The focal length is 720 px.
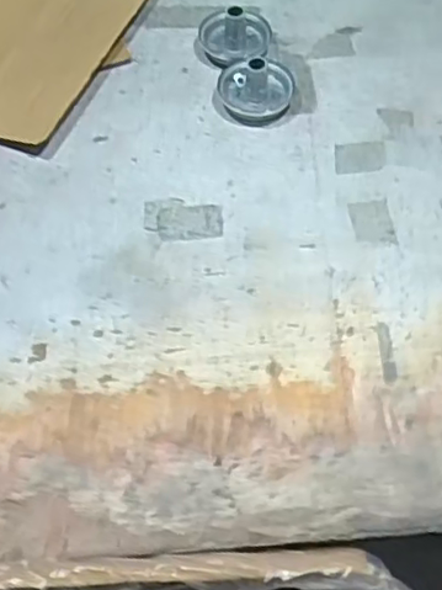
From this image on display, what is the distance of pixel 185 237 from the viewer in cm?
80.0

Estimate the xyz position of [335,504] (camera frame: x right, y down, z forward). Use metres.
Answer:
(0.103, 0.187, 0.646)

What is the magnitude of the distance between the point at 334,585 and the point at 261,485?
10.7 cm

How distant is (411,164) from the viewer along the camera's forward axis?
2.811 feet

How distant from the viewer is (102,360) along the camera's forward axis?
0.727 meters

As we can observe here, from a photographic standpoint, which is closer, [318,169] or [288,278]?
[288,278]

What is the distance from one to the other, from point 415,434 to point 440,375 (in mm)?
70

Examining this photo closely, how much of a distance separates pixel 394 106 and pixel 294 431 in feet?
1.501

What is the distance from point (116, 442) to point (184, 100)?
46.6 centimetres

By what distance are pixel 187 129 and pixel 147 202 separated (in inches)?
4.92

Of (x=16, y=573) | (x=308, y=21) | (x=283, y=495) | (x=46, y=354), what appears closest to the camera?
(x=16, y=573)

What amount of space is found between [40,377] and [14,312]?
0.082 meters

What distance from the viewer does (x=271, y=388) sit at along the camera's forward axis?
0.702m

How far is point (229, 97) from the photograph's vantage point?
89.8 cm

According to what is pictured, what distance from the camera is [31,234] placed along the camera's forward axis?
0.819 metres

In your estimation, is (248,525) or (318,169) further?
(318,169)

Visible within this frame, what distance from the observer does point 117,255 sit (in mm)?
794

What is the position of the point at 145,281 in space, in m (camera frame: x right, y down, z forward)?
(-0.080, -0.015, 0.774)

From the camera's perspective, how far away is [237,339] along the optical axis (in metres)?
0.734

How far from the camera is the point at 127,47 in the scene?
986mm

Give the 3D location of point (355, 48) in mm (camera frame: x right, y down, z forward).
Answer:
(188, -345, 977)

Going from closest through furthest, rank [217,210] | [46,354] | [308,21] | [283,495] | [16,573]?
[16,573] < [283,495] < [46,354] < [217,210] < [308,21]
